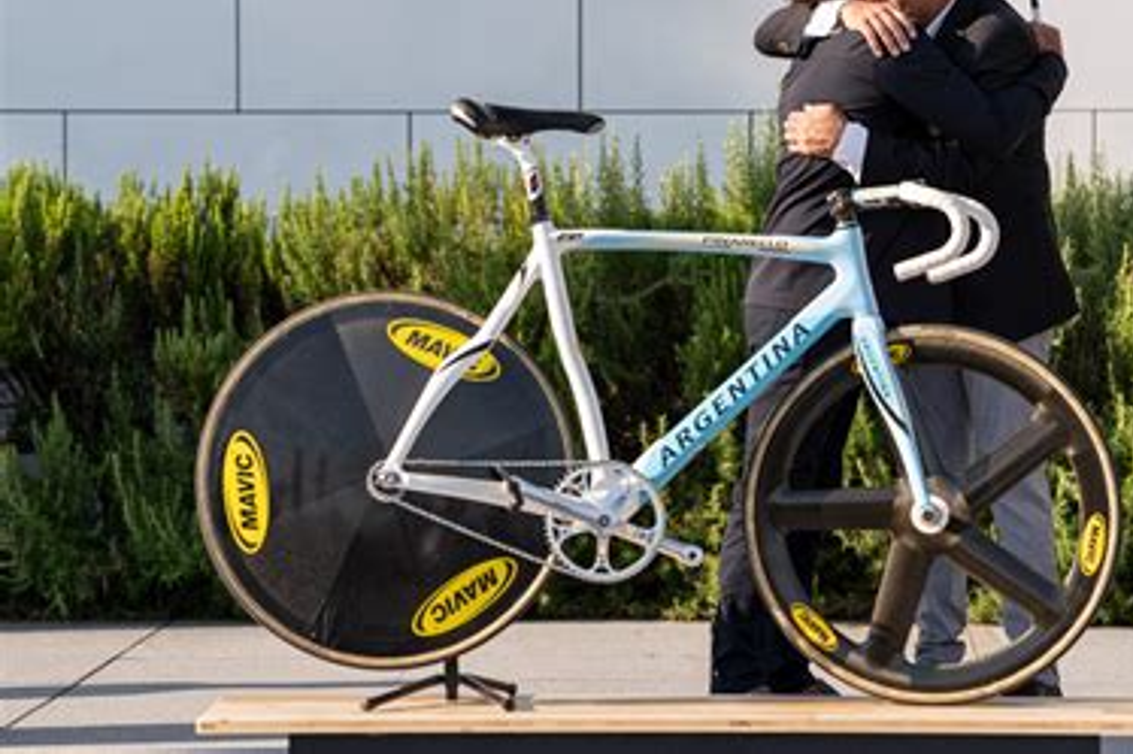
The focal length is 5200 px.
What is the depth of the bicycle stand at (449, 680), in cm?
1006.9
